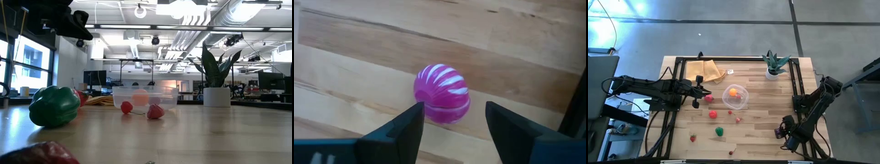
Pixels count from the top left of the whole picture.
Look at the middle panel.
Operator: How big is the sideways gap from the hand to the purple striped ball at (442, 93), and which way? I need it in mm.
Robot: Left 11 mm.
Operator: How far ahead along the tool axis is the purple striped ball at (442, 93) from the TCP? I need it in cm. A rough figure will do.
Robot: 1 cm.
